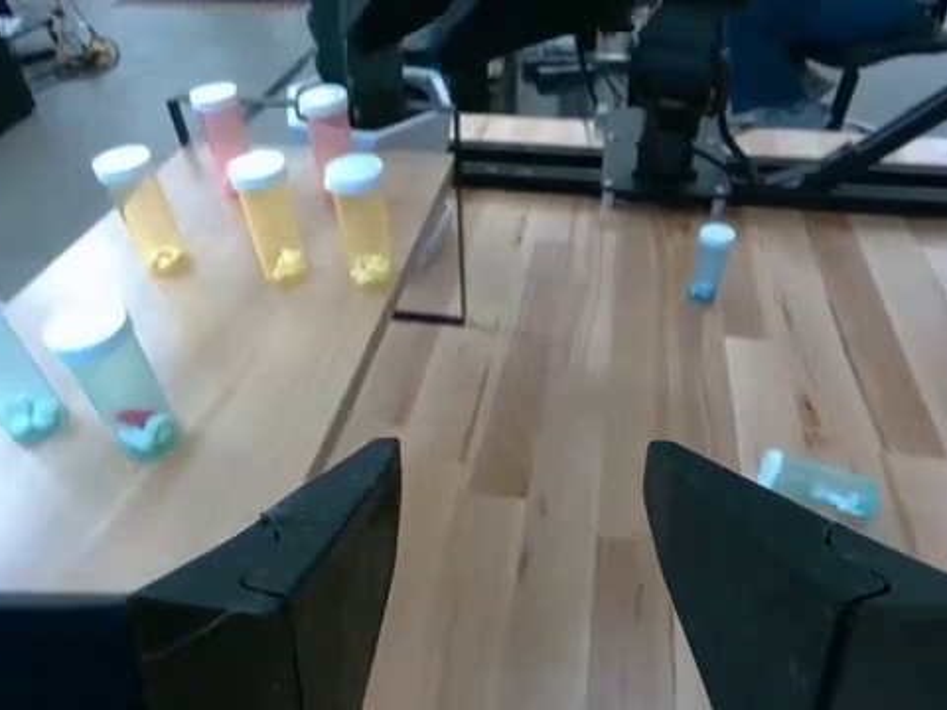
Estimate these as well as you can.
The estimated width of the yellow medicine bottle at (257, 168) is 23 mm.
In terms of distance to the camera, between the pink white-capped bottle at (212, 99) and the yellow medicine bottle at (257, 168) the larger belongs to the pink white-capped bottle.
Measured in 3D, the distance from the pink white-capped bottle at (212, 99) to the yellow medicine bottle at (257, 168) is 98 mm.
The span of the yellow medicine bottle at (257, 168) along its longest direction is 63 mm.
